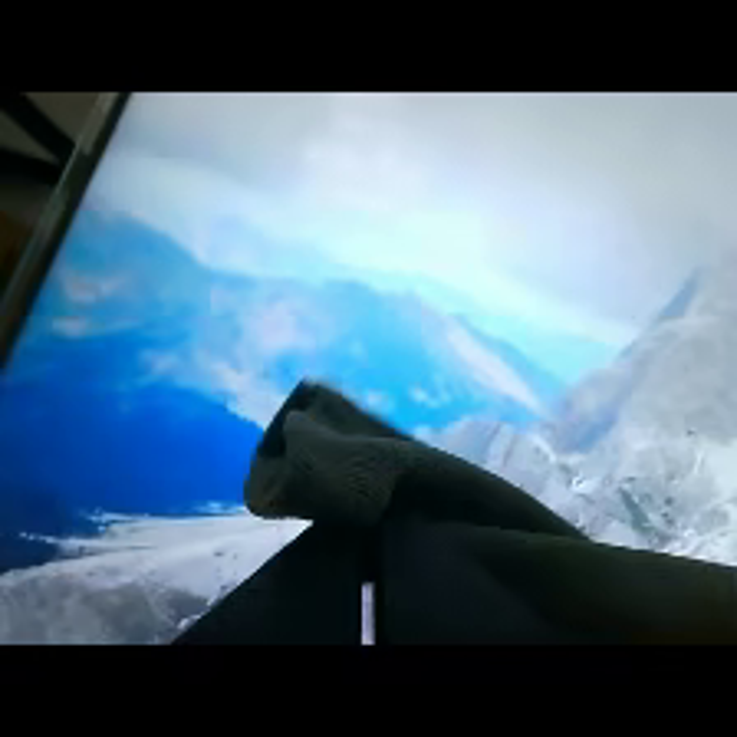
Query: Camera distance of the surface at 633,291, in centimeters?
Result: Roughly 47.2 cm.
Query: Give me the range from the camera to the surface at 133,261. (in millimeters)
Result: Looks like 533 mm.
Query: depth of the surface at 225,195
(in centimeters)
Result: I'd say 53.2 cm.
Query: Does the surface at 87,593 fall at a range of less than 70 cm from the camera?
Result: Yes
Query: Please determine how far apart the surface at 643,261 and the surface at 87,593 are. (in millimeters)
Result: The distance is about 396 mm.
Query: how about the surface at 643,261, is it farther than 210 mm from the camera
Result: Yes
